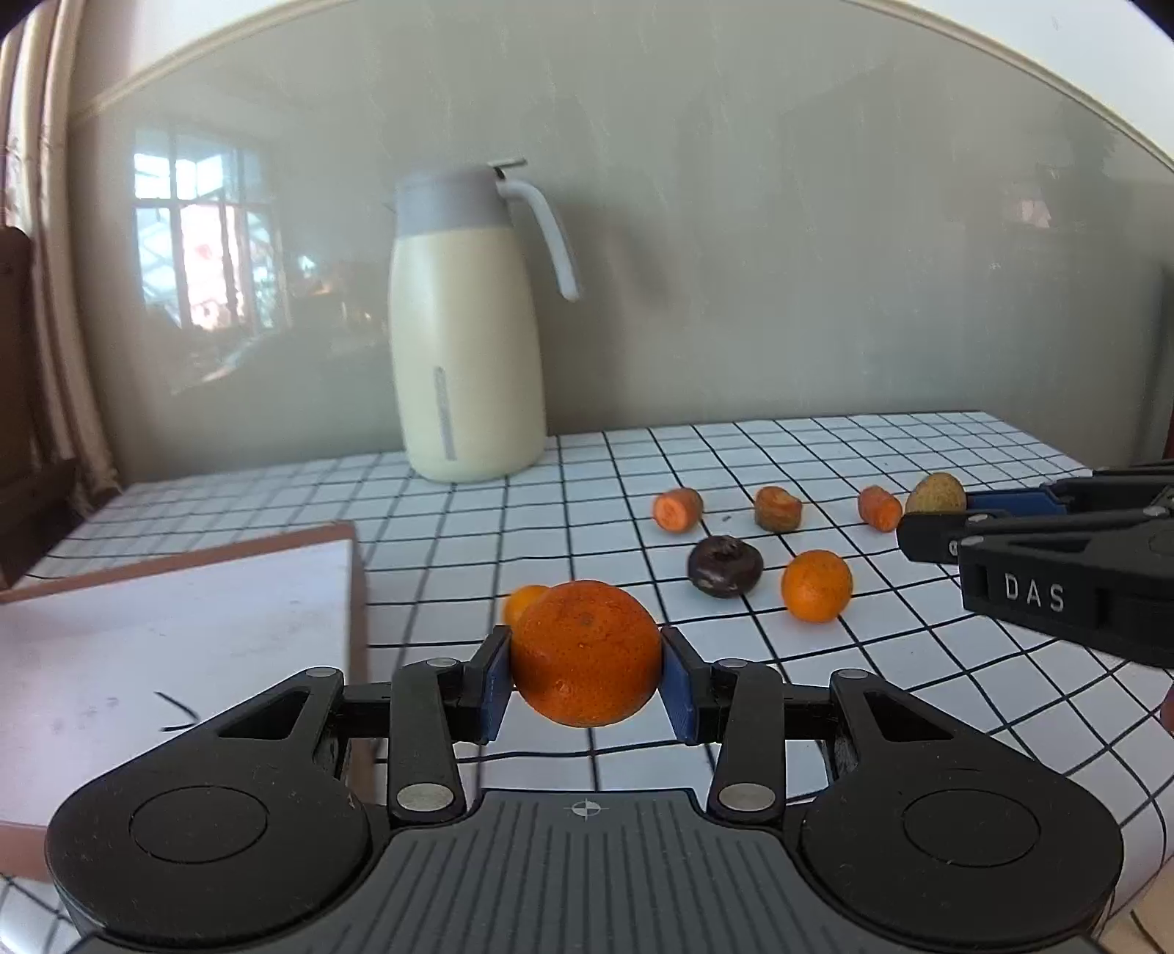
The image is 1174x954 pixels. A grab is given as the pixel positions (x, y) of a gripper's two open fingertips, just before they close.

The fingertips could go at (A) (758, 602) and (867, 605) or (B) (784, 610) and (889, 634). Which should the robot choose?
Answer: A

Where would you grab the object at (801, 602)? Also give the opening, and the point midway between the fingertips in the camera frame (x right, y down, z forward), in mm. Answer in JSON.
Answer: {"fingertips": [[762, 594], [864, 612]], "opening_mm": 59, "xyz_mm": [122, 52, 275]}

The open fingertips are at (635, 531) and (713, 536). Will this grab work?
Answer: No

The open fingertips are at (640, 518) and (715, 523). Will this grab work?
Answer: Yes

